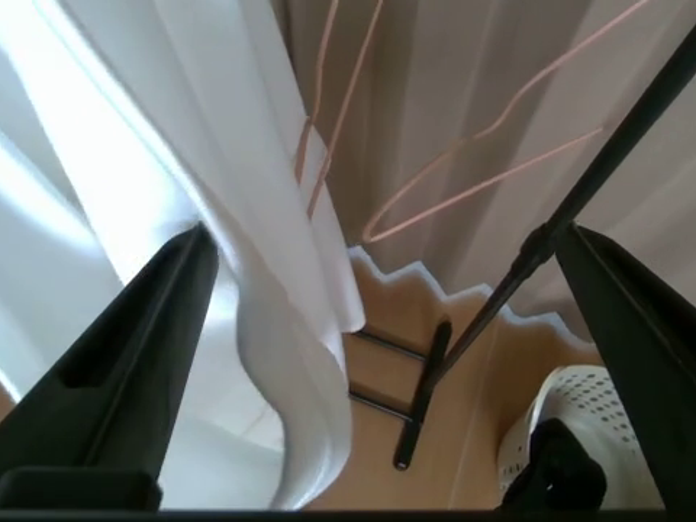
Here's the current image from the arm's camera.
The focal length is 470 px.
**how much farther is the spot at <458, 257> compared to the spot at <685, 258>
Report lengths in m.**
Approximately 0.414 m.

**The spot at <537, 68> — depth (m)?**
Approximately 0.646 m.

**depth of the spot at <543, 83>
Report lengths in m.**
Approximately 0.669 m.

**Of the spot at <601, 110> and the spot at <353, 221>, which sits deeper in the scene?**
The spot at <353, 221>.

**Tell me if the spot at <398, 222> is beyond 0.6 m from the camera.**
Yes.

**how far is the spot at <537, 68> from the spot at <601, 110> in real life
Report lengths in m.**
Approximately 0.114 m.

